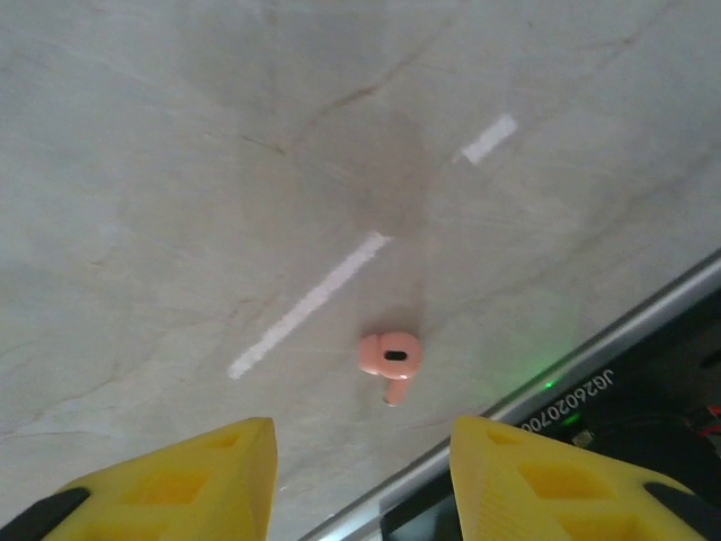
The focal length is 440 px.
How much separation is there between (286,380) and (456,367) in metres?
0.061

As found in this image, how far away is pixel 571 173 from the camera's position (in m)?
0.126

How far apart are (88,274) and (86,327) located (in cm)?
2.0

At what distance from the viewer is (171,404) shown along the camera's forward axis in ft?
0.519

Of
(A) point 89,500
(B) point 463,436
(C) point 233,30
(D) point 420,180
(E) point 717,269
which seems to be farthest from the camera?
(E) point 717,269

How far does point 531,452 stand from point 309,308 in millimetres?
85

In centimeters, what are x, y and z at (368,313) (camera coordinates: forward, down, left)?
(14.5, 1.4, -0.4)

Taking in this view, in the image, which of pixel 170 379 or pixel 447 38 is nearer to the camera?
pixel 447 38

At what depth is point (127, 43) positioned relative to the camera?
104 mm

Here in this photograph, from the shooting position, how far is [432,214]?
13.0 cm

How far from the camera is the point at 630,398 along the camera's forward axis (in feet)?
0.528

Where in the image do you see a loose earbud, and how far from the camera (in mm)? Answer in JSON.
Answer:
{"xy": [391, 358], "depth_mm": 142}

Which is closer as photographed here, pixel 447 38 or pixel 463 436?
pixel 463 436

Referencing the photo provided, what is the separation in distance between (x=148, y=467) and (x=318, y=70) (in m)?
0.093

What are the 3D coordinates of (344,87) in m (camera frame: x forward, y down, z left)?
(0.111, -0.047, 0.003)

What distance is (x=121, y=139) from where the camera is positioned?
114 millimetres

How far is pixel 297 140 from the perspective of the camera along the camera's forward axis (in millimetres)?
117

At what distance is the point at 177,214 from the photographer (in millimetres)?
125
